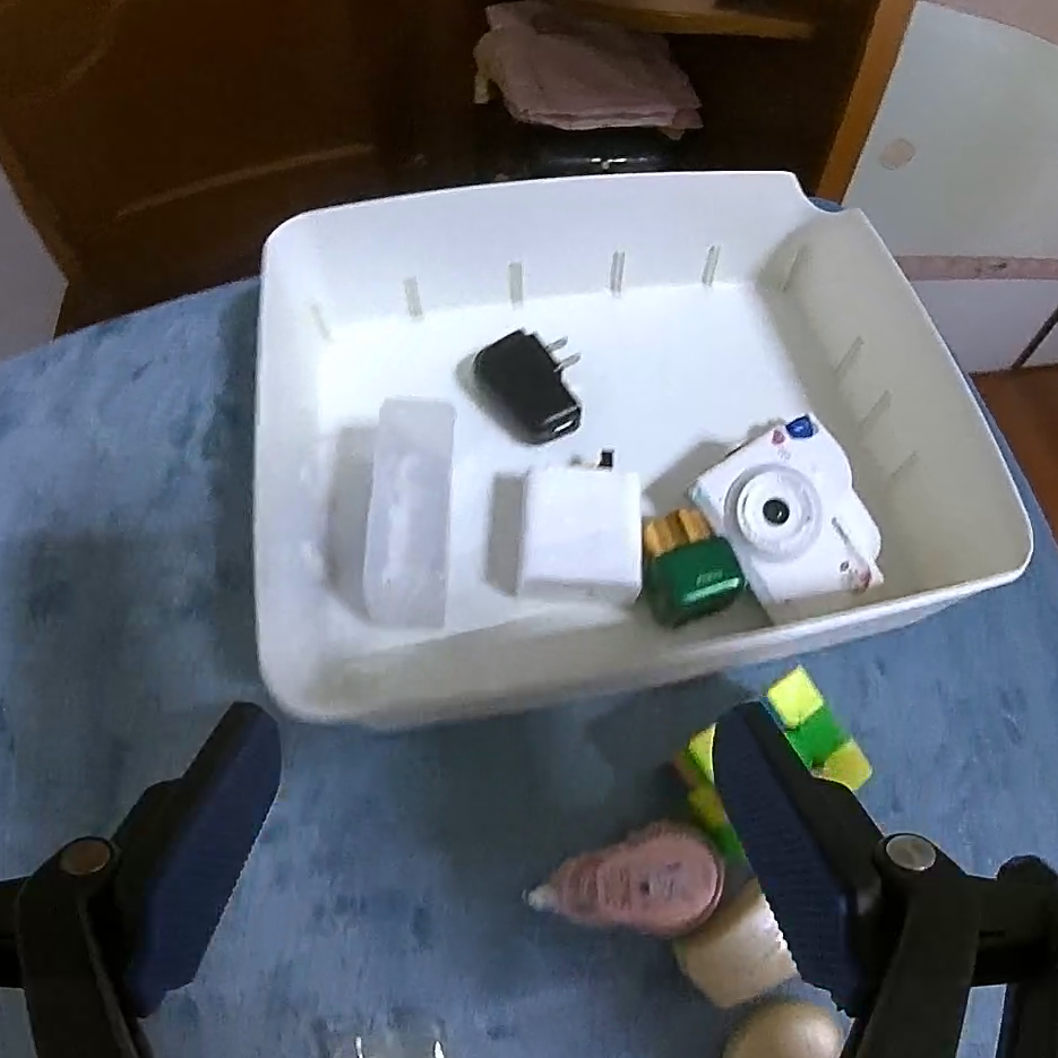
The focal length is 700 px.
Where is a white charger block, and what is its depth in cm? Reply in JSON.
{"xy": [578, 538], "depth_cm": 29.3}
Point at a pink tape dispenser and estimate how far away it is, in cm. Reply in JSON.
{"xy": [641, 892], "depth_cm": 24.2}
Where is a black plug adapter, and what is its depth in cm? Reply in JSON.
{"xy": [527, 385], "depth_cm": 33.6}
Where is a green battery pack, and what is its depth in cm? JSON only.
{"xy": [697, 573], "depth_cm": 27.6}
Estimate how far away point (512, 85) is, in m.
0.81
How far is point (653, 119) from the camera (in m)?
0.82
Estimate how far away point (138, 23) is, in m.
0.81
